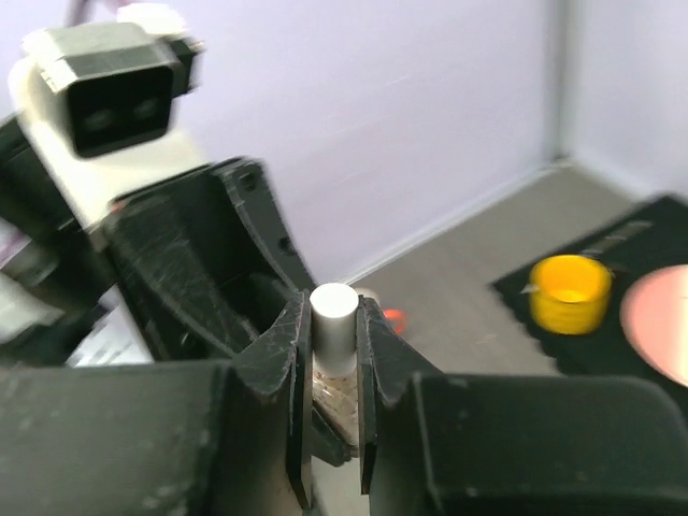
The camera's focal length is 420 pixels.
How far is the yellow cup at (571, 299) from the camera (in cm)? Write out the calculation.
Real size ≈ 11.4 cm
Endpoints: (571, 255), (571, 334)
Size in the image = 334 − 255 = 79 px
Depth = focal length × real size / size in the image = 420 × 11.4 / 79 = 60.6 cm
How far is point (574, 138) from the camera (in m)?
0.804
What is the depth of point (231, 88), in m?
0.606
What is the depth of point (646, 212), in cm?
70.2
